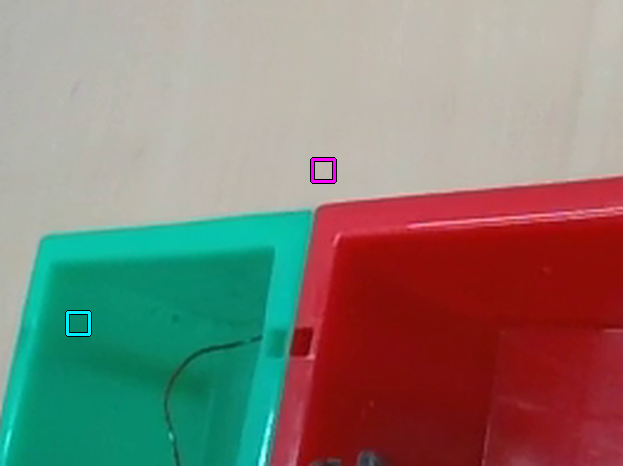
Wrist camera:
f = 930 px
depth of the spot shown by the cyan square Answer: 31.5 centimeters
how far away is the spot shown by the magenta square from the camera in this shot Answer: 35.1 centimeters
